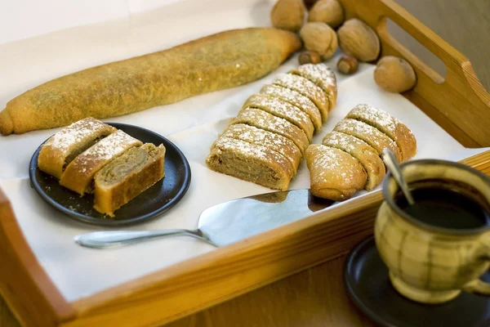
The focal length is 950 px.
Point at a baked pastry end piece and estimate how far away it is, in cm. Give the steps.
Pixel: (128, 176)
Endpoints: (94, 205), (164, 147)
Size in pixels = √((164 − 94)² + (205 − 147)²) = 91 px
True size ≈ 8.5 cm
Depth = focal length × true size ÷ size in pixels = 950 × 8.5 ÷ 91 = 88.7 cm
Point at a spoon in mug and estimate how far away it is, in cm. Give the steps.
Pixel: (397, 173)
Endpoints: (385, 148), (412, 204)
Size in pixels = √((412 − 385)² + (204 − 148)²) = 62 px
True size ≈ 5.0 cm
Depth = focal length × true size ÷ size in pixels = 950 × 5.0 ÷ 62 = 76.6 cm
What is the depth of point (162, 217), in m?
0.887
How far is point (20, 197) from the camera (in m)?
0.879
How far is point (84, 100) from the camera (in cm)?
99.4
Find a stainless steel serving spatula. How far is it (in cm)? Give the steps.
Pixel: (224, 219)
Endpoints: (79, 244), (331, 202)
Size in pixels = √((331 − 79)² + (244 − 202)²) = 255 px
True size ≈ 23.3 cm
Depth = focal length × true size ÷ size in pixels = 950 × 23.3 ÷ 255 = 86.8 cm
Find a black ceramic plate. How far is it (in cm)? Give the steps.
Pixel: (132, 208)
Endpoints: (42, 198), (189, 176)
Size in pixels = √((189 − 42)² + (198 − 176)²) = 149 px
True size ≈ 13.9 cm
Depth = focal length × true size ÷ size in pixels = 950 × 13.9 ÷ 149 = 88.6 cm
